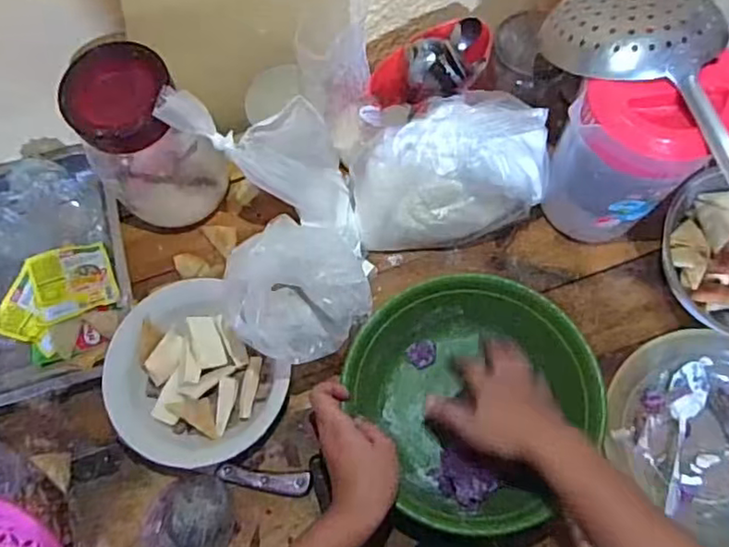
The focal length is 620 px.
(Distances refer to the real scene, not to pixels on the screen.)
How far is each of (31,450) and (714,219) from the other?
76.3cm

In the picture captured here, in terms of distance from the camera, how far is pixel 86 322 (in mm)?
697

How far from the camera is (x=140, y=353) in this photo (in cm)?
63.8

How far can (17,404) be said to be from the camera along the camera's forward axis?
66.4 cm

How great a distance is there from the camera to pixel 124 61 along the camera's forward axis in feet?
1.900

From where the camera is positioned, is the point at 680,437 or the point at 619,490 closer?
the point at 619,490

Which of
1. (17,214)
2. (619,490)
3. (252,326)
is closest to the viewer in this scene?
(619,490)

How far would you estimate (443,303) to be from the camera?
0.659 metres

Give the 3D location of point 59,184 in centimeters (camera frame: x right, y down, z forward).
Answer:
(-35.0, -10.2, 70.7)

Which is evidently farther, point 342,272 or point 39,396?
point 39,396

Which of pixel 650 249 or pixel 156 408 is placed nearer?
pixel 156 408

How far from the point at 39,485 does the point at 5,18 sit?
0.471 m

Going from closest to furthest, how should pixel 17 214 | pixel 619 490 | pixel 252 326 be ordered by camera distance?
pixel 619 490 < pixel 252 326 < pixel 17 214

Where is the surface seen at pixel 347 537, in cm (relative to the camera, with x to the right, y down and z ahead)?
(-1.4, 21.5, 50.0)

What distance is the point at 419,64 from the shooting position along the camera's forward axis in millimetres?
660

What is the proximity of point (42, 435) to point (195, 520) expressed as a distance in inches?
9.02

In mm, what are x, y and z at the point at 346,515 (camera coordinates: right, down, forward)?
(-15, 200, 508)

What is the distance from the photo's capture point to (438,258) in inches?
28.26

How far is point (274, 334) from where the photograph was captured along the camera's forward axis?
57.8cm

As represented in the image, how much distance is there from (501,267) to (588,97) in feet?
0.772

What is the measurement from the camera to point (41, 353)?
0.683 meters

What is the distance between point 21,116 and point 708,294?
75.7 cm

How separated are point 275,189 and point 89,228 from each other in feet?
0.903
